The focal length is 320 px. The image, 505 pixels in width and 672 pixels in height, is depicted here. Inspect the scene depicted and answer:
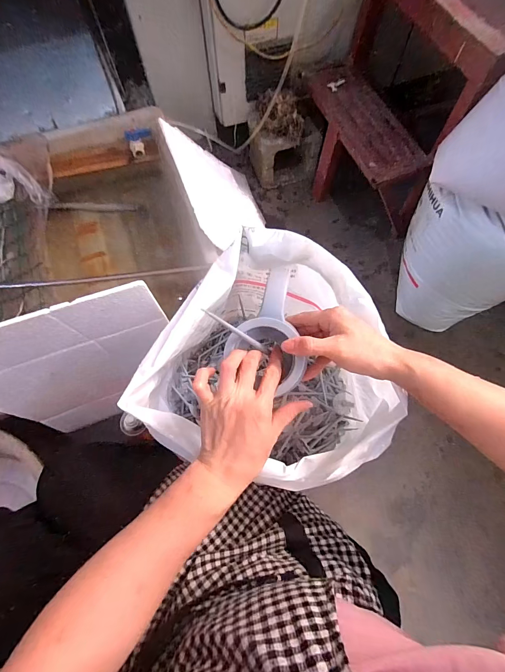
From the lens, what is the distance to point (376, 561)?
79.8cm

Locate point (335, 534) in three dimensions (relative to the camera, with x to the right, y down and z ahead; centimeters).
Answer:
(11.3, 26.8, 43.4)

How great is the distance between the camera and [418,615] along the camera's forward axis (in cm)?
73.7

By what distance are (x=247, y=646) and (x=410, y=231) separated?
3.175ft

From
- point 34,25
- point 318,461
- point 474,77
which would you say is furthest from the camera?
point 34,25

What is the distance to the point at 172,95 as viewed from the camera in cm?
103.6

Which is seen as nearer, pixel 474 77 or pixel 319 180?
pixel 474 77

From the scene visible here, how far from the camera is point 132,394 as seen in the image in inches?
15.71

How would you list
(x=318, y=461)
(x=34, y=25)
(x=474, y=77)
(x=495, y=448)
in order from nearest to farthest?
(x=495, y=448), (x=318, y=461), (x=474, y=77), (x=34, y=25)

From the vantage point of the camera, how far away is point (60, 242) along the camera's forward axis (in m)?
0.947

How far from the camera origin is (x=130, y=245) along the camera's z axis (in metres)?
1.023

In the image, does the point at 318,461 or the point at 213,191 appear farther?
the point at 213,191

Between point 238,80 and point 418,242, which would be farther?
point 238,80

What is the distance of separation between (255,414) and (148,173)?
1.021 m

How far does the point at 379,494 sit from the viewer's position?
83.7 cm

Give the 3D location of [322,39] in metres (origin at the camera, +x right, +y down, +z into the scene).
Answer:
(0.206, -0.868, 0.938)

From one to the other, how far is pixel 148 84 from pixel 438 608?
1.629 metres

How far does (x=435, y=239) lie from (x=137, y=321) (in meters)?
0.732

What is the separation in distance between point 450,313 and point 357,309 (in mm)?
635

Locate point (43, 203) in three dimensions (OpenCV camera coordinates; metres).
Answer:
(-0.602, -0.383, 0.927)

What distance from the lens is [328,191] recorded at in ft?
3.622

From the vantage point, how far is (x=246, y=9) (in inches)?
33.57

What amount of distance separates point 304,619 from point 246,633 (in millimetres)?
45
